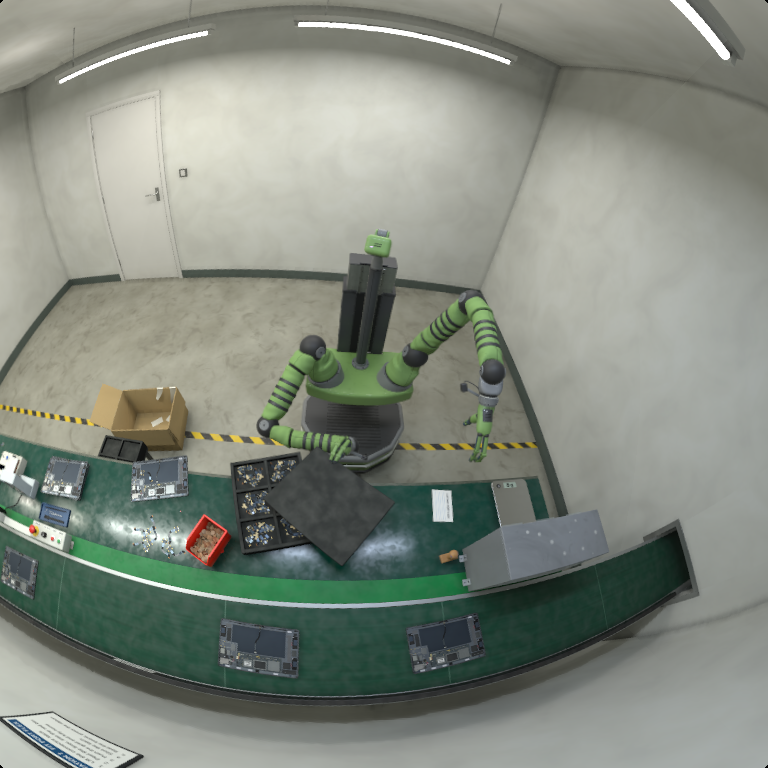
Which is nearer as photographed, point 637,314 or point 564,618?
point 564,618

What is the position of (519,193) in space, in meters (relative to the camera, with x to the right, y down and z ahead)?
(1.292, -1.816, 2.557)

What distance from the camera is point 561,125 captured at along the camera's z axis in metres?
1.773

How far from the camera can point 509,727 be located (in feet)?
1.863

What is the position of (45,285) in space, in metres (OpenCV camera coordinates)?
(-3.964, -1.153, 2.201)

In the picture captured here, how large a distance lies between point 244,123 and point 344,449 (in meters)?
2.728

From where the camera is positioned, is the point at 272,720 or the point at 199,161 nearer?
the point at 272,720

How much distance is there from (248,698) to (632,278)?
2.512m

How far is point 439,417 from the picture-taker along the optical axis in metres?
2.360

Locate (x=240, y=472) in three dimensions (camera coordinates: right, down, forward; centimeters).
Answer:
(-52.0, 32.1, 107.4)

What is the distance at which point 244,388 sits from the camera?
7.334 feet

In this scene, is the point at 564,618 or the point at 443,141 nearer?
the point at 564,618

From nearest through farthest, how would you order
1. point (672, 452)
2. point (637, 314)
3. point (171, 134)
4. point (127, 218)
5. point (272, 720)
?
point (272, 720) < point (672, 452) < point (637, 314) < point (171, 134) < point (127, 218)

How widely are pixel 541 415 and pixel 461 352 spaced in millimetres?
924

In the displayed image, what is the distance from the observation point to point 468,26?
1.324 metres

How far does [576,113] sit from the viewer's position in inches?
61.66

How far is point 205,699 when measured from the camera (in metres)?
0.792

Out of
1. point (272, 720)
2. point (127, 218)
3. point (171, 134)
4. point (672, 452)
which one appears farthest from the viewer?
point (127, 218)

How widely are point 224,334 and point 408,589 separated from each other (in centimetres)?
243.7

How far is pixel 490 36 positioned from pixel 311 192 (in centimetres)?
213.3

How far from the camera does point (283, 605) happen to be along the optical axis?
0.828m

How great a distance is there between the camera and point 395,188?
255.8cm

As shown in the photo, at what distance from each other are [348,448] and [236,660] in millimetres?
853
